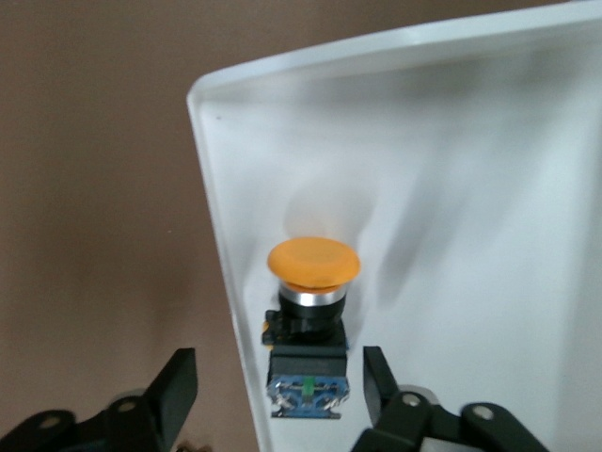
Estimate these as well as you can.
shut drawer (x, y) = not found
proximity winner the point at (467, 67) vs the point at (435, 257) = the point at (467, 67)
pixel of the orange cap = (313, 263)
